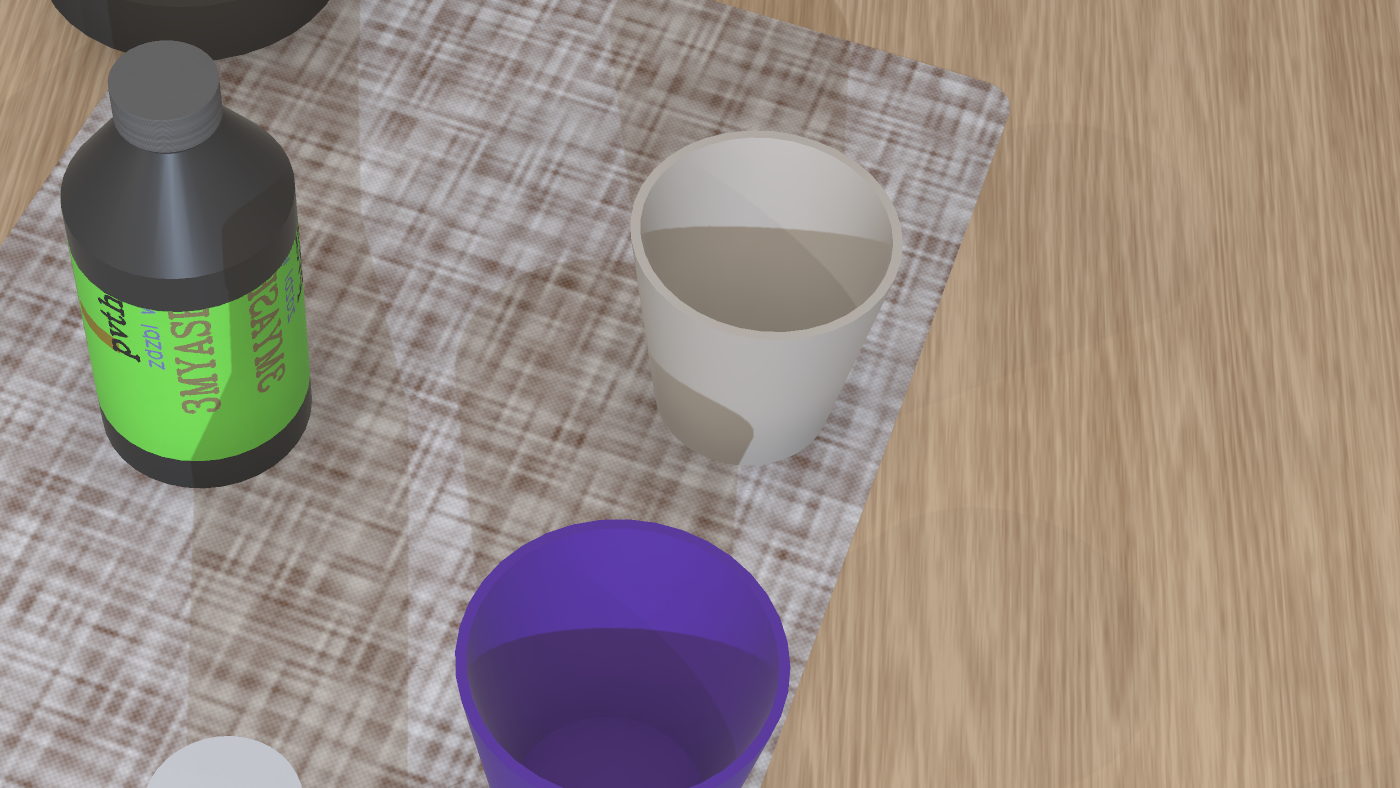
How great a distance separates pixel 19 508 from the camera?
778 mm

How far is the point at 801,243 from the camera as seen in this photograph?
2.655 ft

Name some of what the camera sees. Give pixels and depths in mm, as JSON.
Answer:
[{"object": "bottle", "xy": [188, 275], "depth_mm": 705}]

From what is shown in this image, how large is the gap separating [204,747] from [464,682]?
182 mm

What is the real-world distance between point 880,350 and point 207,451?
225 millimetres

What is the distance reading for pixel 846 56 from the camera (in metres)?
0.922

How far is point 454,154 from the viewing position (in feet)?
2.884

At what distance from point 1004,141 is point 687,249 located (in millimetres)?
157

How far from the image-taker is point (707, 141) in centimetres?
78.1

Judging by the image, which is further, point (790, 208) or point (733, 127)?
point (733, 127)

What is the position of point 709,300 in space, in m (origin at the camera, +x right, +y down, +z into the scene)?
(0.003, -0.031, 0.827)

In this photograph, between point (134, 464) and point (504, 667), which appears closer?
point (504, 667)

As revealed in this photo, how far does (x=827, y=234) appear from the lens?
2.626ft

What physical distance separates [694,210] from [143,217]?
0.181 meters

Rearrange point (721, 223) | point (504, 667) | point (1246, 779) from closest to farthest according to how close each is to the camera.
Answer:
point (504, 667) < point (1246, 779) < point (721, 223)

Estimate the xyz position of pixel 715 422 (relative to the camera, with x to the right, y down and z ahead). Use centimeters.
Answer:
(0.5, 0.9, 78.7)

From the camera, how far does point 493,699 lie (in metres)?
0.697

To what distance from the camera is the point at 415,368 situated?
0.822 meters
